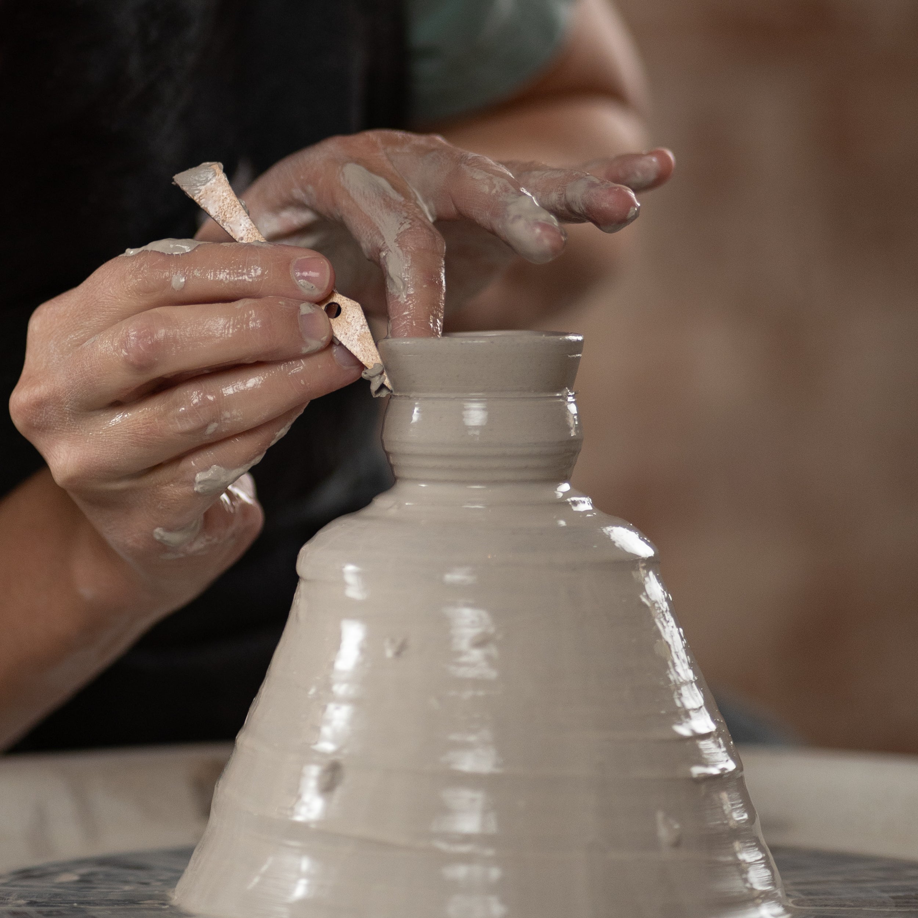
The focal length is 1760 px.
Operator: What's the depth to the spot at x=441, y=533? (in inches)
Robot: 20.1 inches.
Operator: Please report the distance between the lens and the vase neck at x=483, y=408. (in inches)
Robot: 20.3 inches.
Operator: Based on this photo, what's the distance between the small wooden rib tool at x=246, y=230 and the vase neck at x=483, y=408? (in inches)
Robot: 4.1 inches.
